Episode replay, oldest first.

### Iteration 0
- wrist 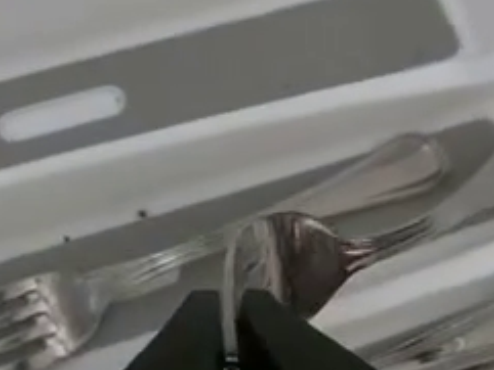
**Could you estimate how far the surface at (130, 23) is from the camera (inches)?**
8.6 inches

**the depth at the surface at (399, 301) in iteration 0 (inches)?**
7.8 inches


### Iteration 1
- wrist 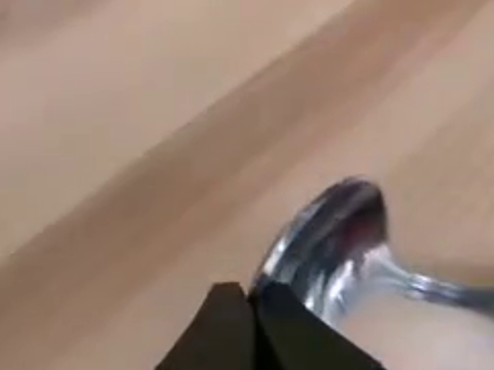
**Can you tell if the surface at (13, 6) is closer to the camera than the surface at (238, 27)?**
yes

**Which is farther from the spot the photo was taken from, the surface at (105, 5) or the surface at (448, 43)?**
the surface at (448, 43)

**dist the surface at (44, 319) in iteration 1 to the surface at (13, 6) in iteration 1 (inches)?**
2.6 inches

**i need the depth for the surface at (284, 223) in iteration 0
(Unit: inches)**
8.1 inches


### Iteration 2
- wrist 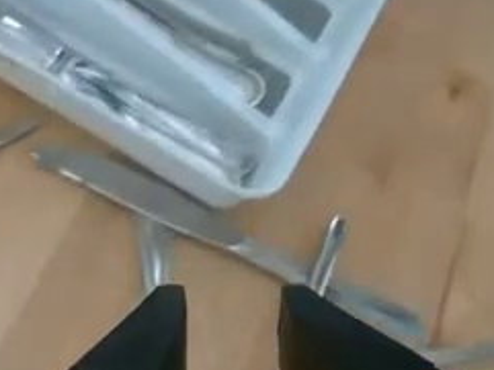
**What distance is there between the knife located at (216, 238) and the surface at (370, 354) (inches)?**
9.8 inches

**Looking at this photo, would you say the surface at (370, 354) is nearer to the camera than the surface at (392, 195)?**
yes


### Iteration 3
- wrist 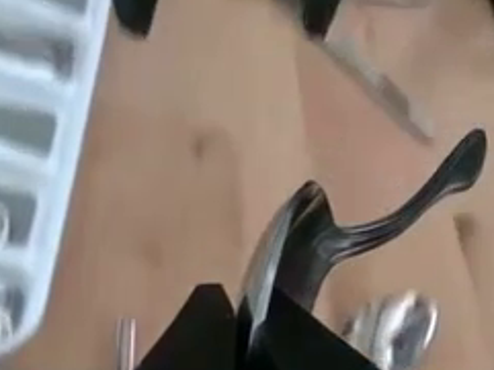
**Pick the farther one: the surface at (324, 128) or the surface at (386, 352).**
the surface at (324, 128)

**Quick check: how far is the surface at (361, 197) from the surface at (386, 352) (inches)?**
4.5 inches

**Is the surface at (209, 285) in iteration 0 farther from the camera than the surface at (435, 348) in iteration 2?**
no


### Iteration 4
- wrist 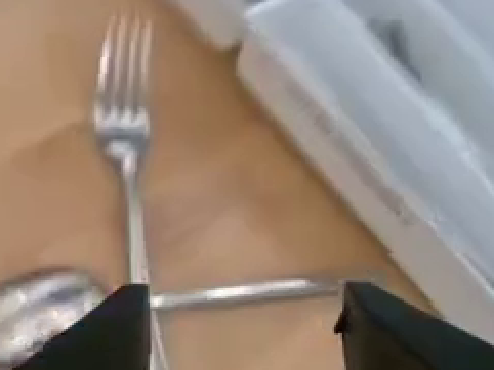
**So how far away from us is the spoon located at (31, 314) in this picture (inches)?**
10.0 inches


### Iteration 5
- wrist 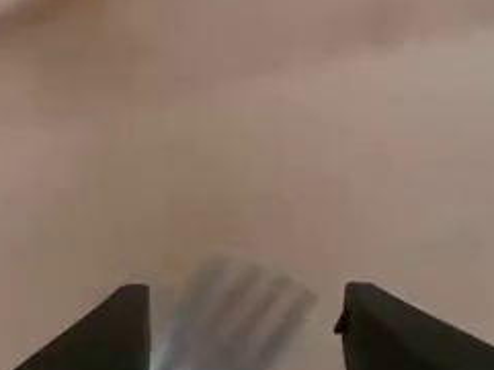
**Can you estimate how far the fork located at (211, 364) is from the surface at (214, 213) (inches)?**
1.5 inches

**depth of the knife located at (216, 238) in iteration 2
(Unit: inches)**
12.8 inches

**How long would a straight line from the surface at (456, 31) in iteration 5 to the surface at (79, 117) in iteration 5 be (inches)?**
3.7 inches

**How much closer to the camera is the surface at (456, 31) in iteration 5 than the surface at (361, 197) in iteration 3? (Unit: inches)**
10.1 inches

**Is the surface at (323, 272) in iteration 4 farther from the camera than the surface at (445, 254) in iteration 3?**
no

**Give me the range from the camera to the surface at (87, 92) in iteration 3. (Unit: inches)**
14.2 inches

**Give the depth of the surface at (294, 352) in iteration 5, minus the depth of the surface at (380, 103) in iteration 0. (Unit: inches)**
-1.9 inches

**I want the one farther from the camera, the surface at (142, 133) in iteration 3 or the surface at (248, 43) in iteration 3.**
the surface at (248, 43) in iteration 3

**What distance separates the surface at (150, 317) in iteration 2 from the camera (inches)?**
3.5 inches

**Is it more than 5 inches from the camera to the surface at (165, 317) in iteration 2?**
no

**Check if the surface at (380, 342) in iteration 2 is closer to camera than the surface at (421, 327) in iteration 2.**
yes

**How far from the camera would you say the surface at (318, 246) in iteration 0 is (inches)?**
8.2 inches

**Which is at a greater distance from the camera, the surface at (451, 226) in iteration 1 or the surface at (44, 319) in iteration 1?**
the surface at (451, 226) in iteration 1

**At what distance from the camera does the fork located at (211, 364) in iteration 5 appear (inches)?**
6.4 inches

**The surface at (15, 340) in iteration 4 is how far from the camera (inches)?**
9.8 inches

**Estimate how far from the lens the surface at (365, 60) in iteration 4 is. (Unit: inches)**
14.1 inches

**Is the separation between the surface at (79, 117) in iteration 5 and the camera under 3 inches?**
no

